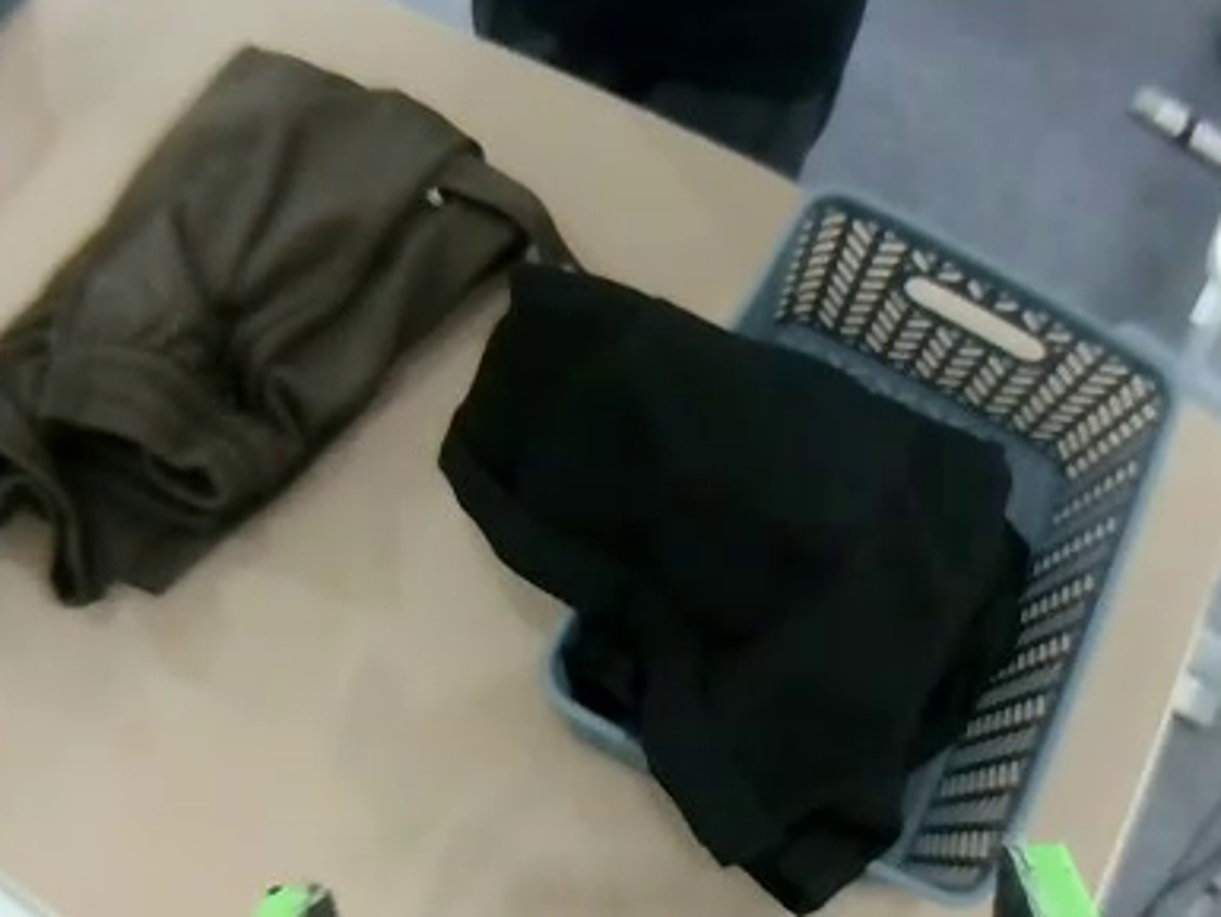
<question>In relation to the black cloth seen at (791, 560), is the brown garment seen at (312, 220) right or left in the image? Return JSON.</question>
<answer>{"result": "left"}</answer>
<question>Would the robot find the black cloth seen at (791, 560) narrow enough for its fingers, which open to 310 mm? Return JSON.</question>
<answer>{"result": true}</answer>
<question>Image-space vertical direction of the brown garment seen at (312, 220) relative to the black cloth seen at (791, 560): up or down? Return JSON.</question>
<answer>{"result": "up"}</answer>
